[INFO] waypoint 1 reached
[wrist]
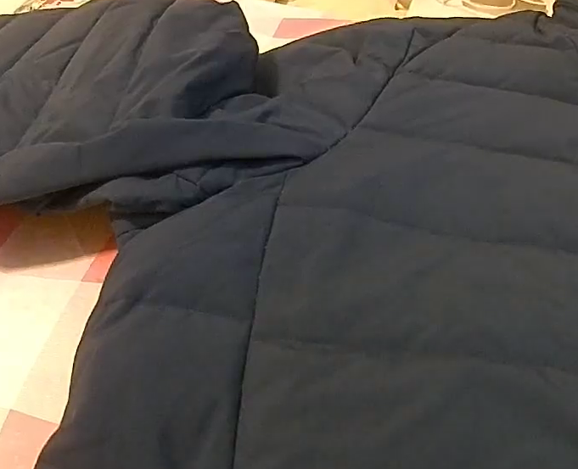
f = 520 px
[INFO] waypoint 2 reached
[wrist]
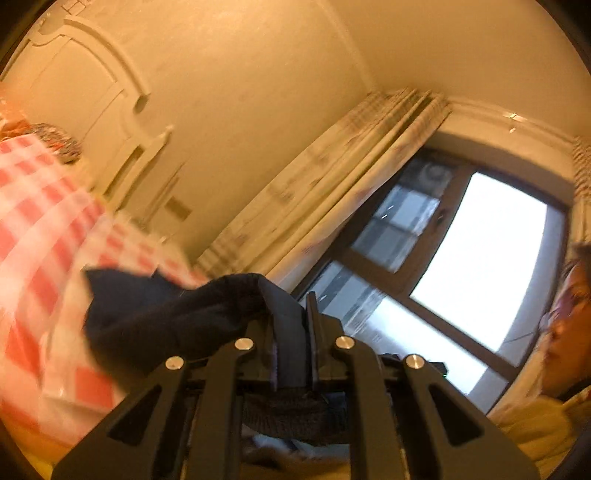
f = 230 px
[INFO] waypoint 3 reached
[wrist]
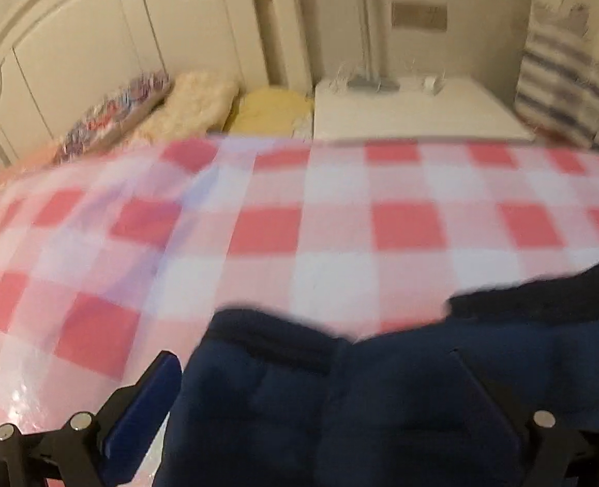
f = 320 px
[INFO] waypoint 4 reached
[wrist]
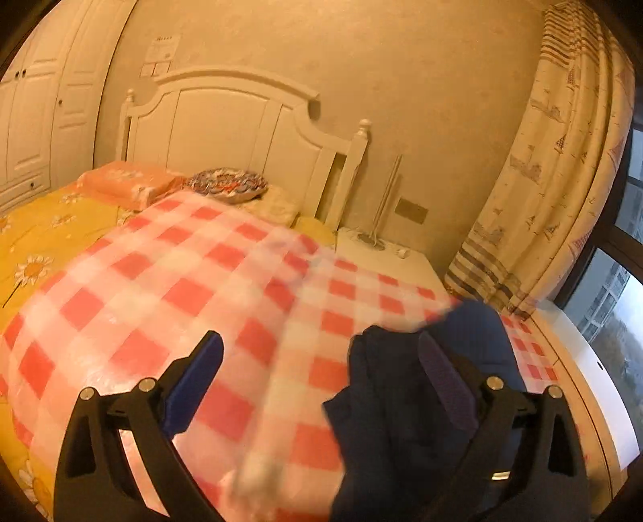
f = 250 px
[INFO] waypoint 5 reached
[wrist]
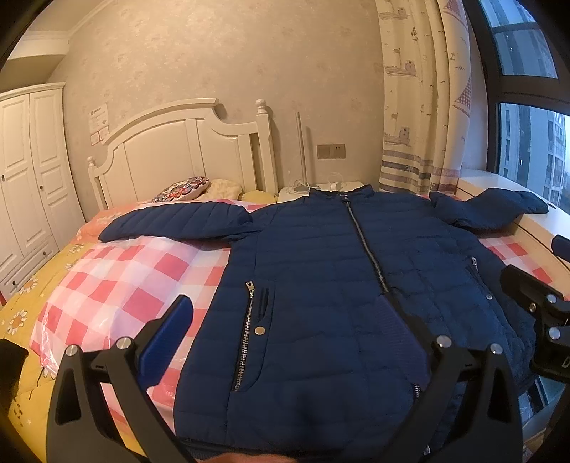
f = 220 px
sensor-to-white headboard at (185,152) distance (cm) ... 122.2
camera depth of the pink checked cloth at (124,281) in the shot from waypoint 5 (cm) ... 31.5
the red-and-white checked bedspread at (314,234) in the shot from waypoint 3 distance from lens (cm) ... 24.5
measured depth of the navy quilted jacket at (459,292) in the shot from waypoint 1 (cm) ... 13.7
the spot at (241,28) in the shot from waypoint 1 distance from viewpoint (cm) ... 24.2
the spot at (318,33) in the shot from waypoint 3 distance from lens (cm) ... 79.7
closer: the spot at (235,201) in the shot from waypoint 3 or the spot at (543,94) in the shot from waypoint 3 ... spot at (235,201) in the shot from waypoint 3
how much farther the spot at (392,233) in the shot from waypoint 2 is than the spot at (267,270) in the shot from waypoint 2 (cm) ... 32.9
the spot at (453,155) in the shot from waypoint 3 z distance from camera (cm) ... 29.5
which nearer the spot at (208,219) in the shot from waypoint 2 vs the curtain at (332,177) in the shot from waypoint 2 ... curtain at (332,177) in the shot from waypoint 2
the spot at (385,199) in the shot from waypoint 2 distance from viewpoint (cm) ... 150.6
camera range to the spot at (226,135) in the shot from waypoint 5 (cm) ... 117.0
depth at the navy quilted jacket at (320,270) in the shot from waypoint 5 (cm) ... 33.5
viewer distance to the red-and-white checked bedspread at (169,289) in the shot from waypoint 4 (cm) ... 27.9
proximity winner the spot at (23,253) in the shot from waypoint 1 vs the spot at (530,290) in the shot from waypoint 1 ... spot at (530,290) in the shot from waypoint 1
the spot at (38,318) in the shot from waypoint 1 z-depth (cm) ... 18.0
